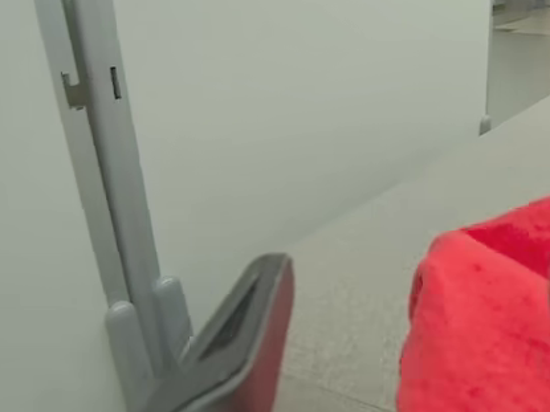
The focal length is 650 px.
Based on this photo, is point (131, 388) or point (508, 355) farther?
point (131, 388)

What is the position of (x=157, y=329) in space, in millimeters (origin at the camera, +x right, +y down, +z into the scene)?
(-144, 155, 843)

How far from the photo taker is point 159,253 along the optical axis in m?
0.84

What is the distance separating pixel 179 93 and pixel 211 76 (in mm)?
53

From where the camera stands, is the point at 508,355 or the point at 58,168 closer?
the point at 508,355

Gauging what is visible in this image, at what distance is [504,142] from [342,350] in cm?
49.9

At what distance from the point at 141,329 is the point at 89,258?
120 mm

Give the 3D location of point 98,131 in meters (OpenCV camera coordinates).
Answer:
(-0.186, -0.079, 0.751)

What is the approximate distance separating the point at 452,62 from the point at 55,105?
86.7cm

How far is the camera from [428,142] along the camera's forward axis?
51.14 inches

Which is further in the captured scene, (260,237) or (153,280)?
(260,237)

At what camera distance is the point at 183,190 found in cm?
84.6

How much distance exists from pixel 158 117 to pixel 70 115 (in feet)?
0.35

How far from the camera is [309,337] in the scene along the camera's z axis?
0.49 meters

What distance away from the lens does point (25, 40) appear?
67.1 centimetres

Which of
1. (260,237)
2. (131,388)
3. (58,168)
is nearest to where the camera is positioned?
(58,168)

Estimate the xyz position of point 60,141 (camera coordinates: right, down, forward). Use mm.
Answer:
(-215, -65, 716)

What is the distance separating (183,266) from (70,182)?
0.641 ft

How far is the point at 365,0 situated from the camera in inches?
41.54

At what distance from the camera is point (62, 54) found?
0.71 meters

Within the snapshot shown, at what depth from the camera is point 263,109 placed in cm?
92.5

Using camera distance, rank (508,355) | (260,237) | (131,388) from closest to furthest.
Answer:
(508,355), (131,388), (260,237)

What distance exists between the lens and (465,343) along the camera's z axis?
12.7 centimetres
